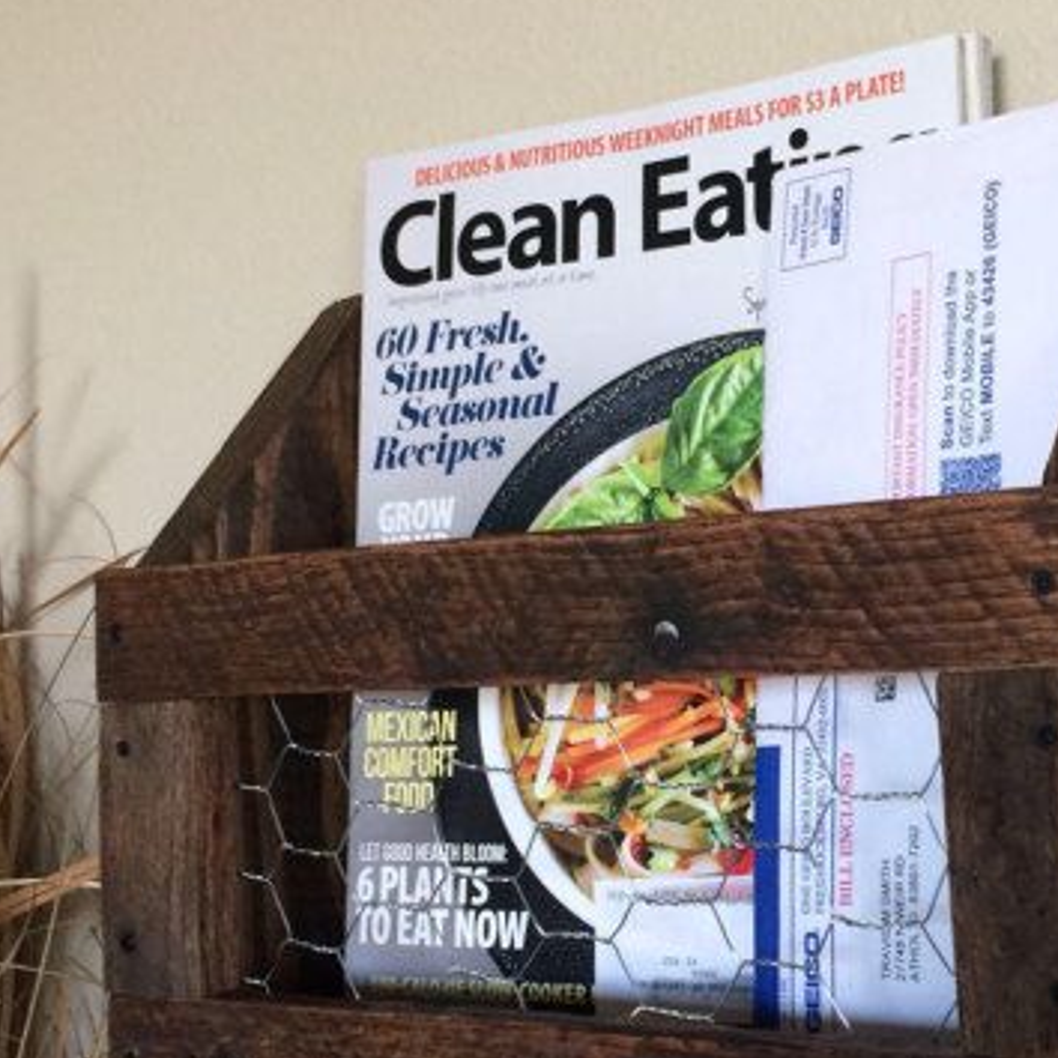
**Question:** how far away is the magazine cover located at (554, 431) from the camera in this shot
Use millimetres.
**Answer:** 898

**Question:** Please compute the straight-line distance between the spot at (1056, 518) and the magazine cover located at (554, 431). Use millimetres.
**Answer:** 215

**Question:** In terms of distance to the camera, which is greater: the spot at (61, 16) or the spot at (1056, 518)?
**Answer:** spot at (61, 16)

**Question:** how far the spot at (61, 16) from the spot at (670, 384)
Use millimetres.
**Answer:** 354

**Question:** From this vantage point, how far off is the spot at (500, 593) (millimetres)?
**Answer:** 802

